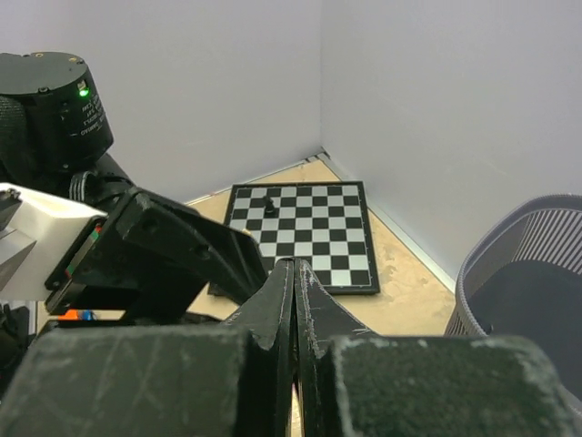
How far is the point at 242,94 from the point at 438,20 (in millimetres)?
446

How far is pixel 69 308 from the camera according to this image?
19.6 cm

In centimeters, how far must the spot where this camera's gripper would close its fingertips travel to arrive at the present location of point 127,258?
10.0

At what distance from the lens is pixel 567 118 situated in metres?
0.41

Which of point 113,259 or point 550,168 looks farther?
point 550,168

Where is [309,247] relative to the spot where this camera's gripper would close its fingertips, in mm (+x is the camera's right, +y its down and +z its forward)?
(24, 29, 572)

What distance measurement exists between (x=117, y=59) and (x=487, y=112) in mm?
644

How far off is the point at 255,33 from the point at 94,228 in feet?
2.27

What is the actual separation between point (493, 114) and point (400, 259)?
1.044 ft

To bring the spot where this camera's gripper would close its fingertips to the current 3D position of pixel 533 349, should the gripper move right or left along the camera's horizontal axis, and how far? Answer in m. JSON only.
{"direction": "right", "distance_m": 0.023}

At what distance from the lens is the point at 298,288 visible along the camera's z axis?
10.8 centimetres

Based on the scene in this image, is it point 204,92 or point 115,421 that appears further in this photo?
point 204,92

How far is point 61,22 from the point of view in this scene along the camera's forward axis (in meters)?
0.59

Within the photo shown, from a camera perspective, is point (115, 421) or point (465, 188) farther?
point (465, 188)

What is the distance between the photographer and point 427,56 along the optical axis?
22.32 inches

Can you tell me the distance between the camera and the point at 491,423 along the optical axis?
0.094 ft

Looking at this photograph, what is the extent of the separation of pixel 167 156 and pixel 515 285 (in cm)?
73.0

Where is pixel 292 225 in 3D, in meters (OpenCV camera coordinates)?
(-0.013, 0.003, 0.767)

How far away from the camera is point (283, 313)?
89 mm

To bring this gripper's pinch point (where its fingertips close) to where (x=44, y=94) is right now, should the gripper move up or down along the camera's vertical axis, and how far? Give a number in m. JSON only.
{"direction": "up", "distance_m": 0.087}

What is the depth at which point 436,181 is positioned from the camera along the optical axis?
648mm

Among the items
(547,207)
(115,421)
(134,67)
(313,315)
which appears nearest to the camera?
(115,421)

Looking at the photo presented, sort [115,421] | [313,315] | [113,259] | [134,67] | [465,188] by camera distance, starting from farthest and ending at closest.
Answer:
[134,67] → [465,188] → [113,259] → [313,315] → [115,421]

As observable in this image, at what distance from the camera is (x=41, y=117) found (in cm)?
19.4

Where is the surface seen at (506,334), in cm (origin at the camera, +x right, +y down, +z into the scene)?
(2.0, 1.0, 3.3)

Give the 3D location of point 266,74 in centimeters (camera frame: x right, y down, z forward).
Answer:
(-7.2, -34.2, 81.4)

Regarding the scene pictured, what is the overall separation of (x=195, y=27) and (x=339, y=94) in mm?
340
